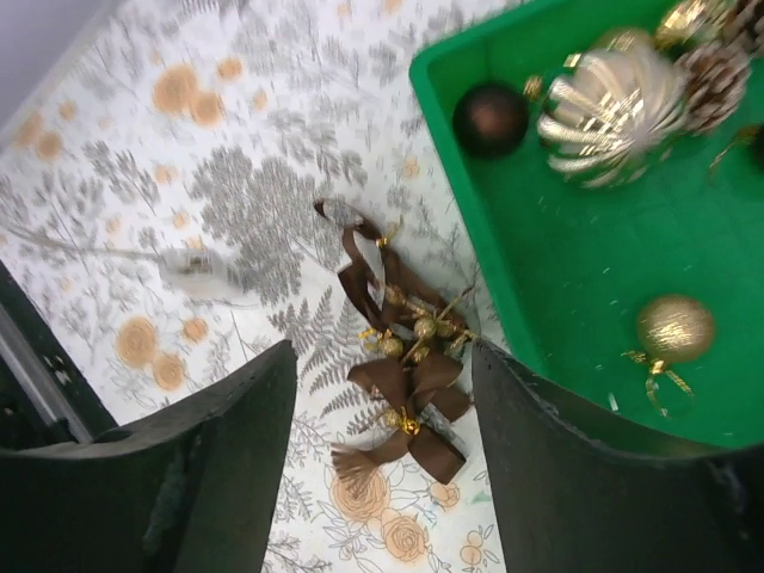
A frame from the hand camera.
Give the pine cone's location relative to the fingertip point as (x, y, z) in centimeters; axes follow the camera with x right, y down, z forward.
(18.1, -13.9, 10.2)

